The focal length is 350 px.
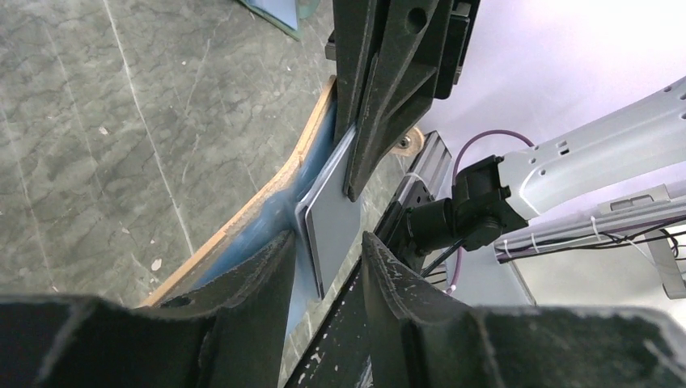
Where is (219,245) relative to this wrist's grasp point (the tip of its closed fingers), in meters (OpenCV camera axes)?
(-0.035, -0.001, -0.034)

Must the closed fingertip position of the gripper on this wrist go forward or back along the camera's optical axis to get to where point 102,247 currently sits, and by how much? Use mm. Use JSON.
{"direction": "forward", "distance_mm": 57}

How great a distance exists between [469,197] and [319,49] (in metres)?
0.28

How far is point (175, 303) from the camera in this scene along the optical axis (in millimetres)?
73

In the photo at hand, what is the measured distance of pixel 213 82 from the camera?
311 millimetres

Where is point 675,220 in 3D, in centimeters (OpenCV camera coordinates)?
(55.9, 4.0, 57.9)

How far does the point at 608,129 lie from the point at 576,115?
31.2 cm

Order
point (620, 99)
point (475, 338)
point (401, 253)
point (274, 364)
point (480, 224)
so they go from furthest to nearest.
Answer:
point (620, 99)
point (401, 253)
point (480, 224)
point (274, 364)
point (475, 338)

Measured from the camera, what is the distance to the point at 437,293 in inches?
3.26

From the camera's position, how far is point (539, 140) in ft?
2.07

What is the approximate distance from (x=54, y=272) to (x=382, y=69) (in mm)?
200

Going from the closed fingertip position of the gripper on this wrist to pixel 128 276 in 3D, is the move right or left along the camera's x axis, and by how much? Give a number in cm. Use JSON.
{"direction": "left", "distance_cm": 12.5}

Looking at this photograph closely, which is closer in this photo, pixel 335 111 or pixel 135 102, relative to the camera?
pixel 335 111

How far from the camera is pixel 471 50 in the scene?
0.59 meters

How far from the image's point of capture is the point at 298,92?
0.40m

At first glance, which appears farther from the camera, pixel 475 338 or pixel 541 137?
pixel 541 137

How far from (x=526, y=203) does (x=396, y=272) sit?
1.049ft

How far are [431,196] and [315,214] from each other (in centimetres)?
44.2

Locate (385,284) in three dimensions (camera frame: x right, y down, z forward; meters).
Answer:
(0.011, 0.022, 0.089)

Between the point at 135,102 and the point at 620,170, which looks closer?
the point at 135,102

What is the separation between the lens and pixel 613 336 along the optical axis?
3.2 centimetres

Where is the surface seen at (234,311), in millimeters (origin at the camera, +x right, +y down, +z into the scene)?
(-20, 22, 66)

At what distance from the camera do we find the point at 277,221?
131mm

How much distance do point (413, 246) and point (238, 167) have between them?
10.17 inches

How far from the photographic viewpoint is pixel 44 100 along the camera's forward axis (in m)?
0.21

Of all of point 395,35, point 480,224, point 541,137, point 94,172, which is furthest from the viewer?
point 541,137

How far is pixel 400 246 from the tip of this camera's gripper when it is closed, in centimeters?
30.9
